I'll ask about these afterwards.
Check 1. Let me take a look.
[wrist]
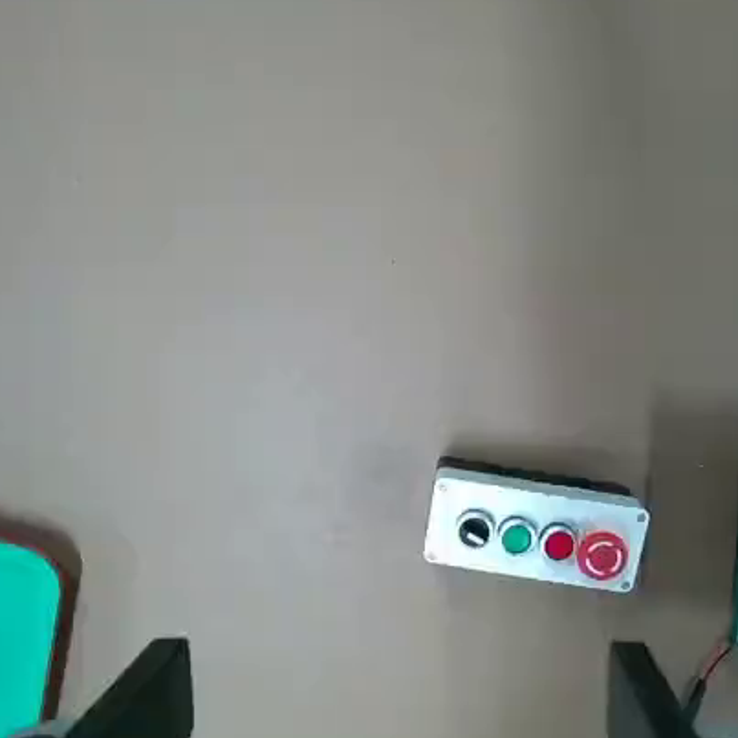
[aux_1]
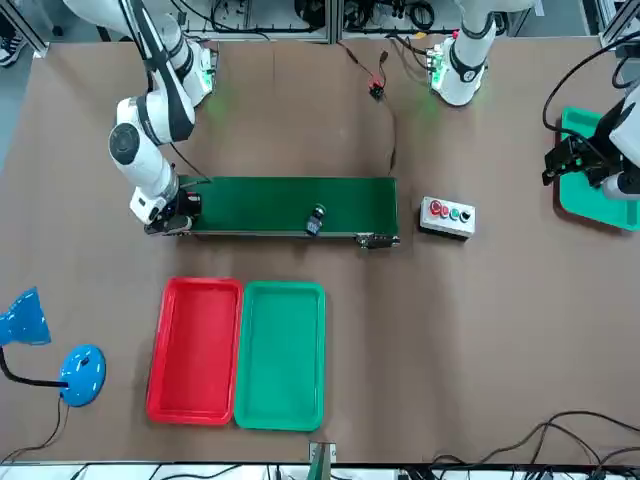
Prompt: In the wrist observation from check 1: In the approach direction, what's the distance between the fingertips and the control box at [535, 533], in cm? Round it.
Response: 39

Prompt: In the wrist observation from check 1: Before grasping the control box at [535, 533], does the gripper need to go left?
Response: nope

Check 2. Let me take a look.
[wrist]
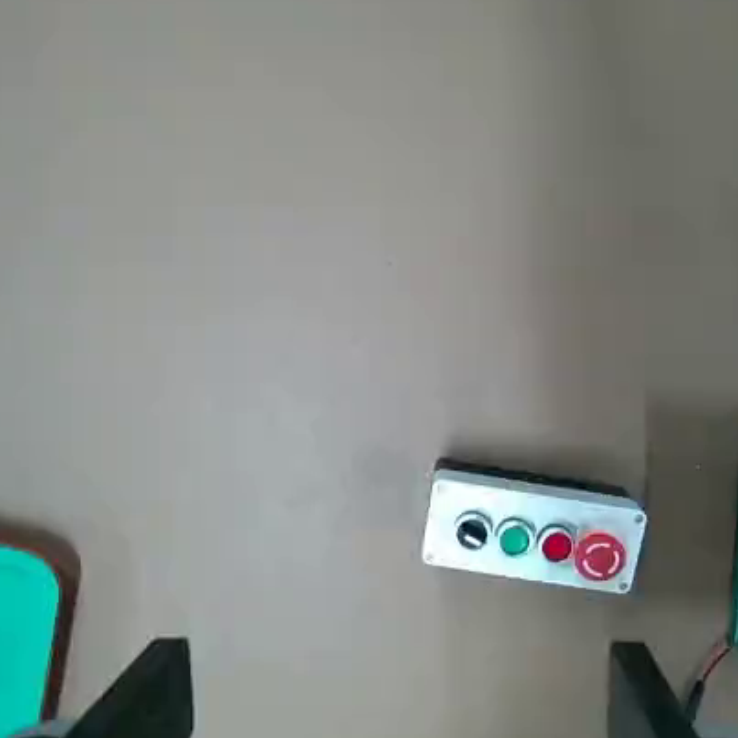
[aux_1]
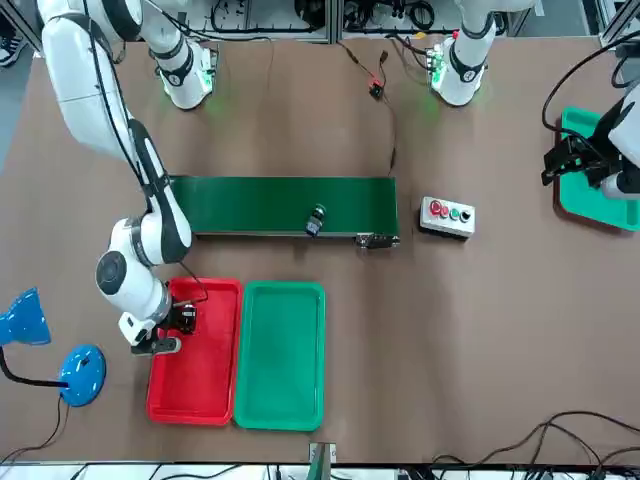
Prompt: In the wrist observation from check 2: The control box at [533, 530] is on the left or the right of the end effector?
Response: right

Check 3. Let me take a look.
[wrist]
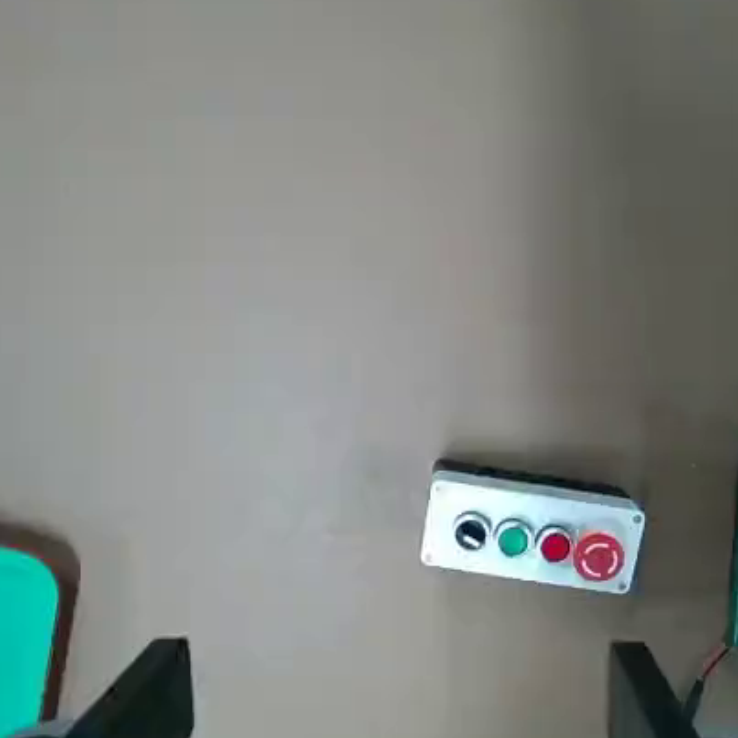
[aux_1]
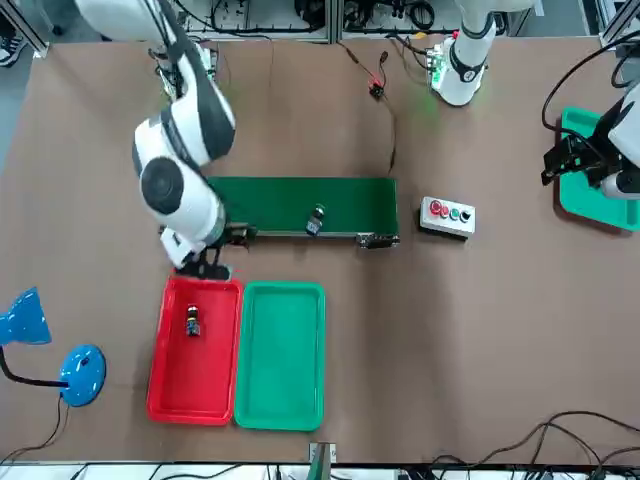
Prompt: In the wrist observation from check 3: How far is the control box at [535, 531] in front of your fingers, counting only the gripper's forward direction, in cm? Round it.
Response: 39

